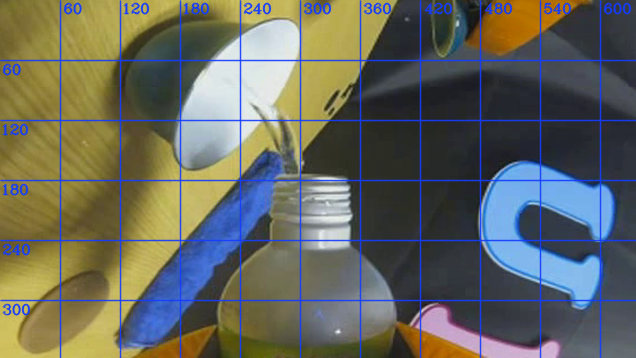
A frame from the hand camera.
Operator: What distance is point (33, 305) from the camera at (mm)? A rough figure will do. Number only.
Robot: 125
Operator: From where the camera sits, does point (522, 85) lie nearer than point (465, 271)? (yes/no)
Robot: no
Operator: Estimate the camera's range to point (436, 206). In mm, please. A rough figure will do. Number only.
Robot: 532
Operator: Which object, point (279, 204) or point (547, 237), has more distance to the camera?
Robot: point (547, 237)
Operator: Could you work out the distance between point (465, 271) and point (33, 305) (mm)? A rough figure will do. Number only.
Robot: 505
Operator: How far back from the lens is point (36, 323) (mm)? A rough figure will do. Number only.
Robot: 131
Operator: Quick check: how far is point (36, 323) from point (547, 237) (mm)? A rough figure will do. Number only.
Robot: 631
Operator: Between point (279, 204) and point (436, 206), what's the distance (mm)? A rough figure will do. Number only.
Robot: 463
